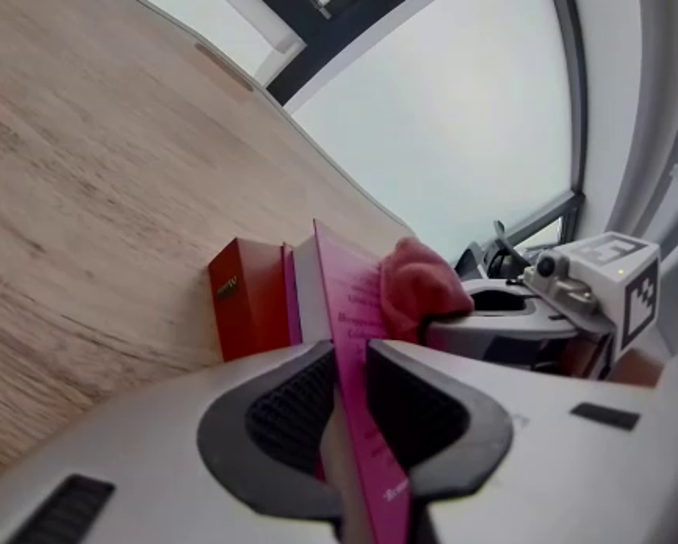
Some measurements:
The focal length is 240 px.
is the point at (357,358) closer than 200 mm to the camera Yes.
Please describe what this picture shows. A wide-angle view shows a gripper with two dark jaws around a pink book or booklet with printed text, next to a red box-like object on a light wood-grain surface, with another device bearing a black-and-white marker and a reddish-pink item at the right.
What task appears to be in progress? The gripper appears to be grasping or placing a pink book or booklet.
